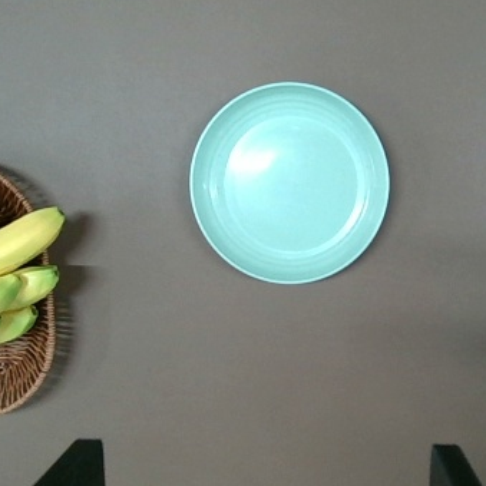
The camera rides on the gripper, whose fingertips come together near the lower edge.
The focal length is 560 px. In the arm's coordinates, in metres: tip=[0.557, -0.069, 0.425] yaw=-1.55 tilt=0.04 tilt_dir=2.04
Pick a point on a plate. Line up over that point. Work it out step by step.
Plate: at (290, 182)
Where the gripper would land: (308, 284)
Error right in the image ≈ -0.017 m
Error up in the image ≈ 0.103 m
Image right, in the arm's axes = (cos(yaw), sin(yaw)) = (cos(-1.55), sin(-1.55)) = (0.021, -1.000)
Image up, in the arm's axes = (-sin(yaw), cos(yaw)) = (1.000, 0.021)
Move = error right * image right + error up * image up = -0.017 * (0.021, -1.000) + 0.103 * (1.000, 0.021) = (0.103, 0.019) m
Target = tip + move = (0.557, -0.069) + (0.103, 0.019) = (0.660, -0.050) m
Distance to move = sqrt(0.103^2 + 0.019^2) = 0.105 m
Lined up before the move (within 0.02 m)? 0.105 >= 0.02, so no
